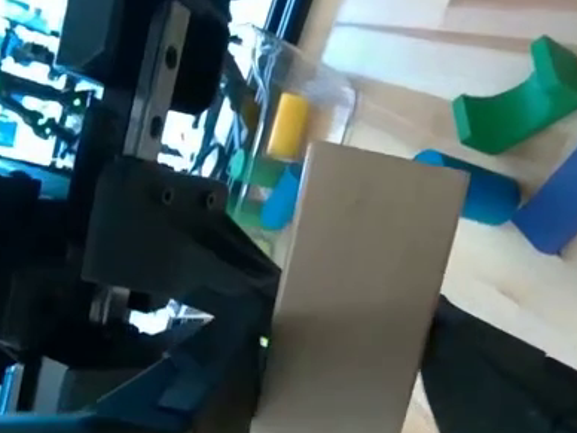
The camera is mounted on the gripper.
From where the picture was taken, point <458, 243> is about 11.5 inches away.
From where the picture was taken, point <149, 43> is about 5.4 inches away.
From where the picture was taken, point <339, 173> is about 3.5 inches away.
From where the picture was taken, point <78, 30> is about 4.6 inches away.
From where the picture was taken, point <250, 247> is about 5.9 inches away.
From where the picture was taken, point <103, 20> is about 4.5 inches away.
